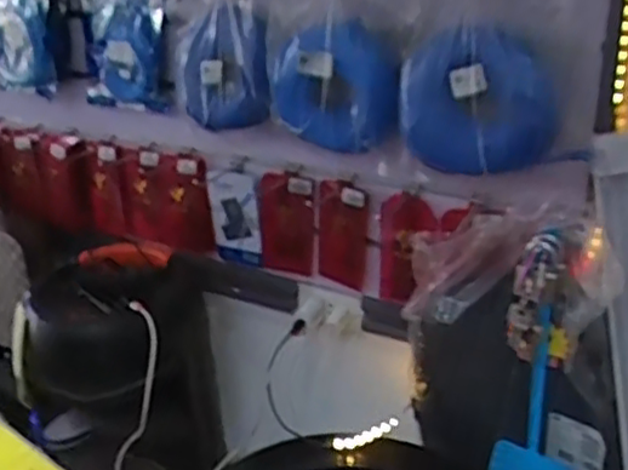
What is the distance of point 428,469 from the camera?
1148 mm

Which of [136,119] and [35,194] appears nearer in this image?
[136,119]

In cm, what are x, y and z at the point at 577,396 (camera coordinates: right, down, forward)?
(34.5, 21.2, 102.4)

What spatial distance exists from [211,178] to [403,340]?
0.376m

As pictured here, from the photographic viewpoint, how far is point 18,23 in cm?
112.4

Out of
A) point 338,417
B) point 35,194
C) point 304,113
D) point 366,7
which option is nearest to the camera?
point 366,7

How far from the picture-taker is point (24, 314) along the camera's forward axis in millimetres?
1131

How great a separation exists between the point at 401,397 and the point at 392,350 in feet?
0.233

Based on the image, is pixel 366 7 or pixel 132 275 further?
pixel 132 275

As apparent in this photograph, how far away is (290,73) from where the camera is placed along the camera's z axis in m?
0.942

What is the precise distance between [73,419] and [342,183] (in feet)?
1.812

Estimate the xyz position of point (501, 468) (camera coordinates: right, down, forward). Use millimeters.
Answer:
(260, 324, 1086)

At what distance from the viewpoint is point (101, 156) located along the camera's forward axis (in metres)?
1.232

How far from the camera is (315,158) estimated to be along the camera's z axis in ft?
3.489

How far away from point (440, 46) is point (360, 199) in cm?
29.4

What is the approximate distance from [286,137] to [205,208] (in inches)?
8.86

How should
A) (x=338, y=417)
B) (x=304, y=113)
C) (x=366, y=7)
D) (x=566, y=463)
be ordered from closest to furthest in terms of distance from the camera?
1. (x=366, y=7)
2. (x=304, y=113)
3. (x=566, y=463)
4. (x=338, y=417)

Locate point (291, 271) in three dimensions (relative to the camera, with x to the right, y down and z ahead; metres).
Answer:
(-0.034, 0.057, 1.207)

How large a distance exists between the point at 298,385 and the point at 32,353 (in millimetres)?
388

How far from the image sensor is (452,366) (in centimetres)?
118.6

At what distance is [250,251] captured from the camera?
121.6 cm

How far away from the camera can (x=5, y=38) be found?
1.187 meters
